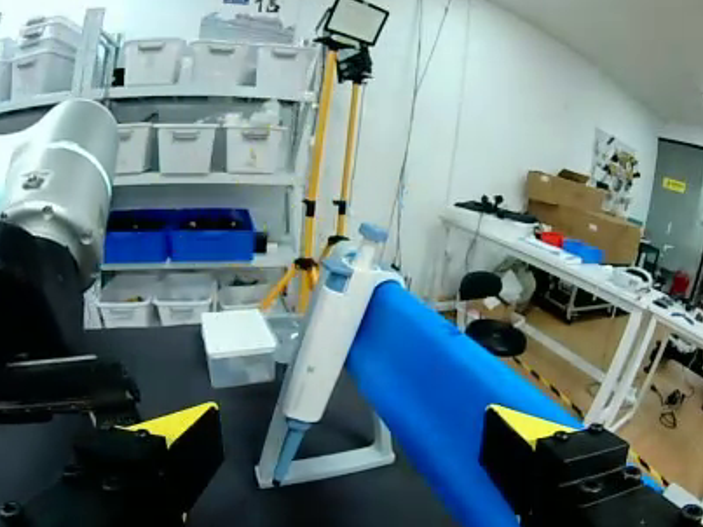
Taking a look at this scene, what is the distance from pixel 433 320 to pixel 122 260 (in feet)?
5.70

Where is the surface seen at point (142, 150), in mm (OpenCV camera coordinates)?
(-944, -518, 1420)

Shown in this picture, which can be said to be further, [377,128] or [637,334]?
[377,128]

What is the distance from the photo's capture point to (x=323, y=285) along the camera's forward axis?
0.23 metres

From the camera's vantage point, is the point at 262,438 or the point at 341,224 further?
the point at 341,224

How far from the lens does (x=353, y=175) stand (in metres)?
2.40

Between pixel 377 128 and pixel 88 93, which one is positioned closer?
pixel 88 93

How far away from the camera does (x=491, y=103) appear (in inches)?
105.41

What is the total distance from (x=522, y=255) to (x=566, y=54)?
2627 mm

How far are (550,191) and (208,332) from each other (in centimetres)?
303.1

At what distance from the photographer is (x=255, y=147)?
5.263ft

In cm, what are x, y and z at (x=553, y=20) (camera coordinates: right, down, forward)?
(175.6, -216.4, 234.6)

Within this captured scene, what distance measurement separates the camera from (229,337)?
1.724 feet

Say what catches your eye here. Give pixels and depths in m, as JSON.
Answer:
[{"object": "pipette", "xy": [316, 363], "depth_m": 0.233}, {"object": "blue bar", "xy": [452, 379], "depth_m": 0.161}]

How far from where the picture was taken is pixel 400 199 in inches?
101.46

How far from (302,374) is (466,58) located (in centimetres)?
296.3

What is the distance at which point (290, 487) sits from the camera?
0.35 meters

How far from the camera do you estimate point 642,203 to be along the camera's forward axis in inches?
161.61
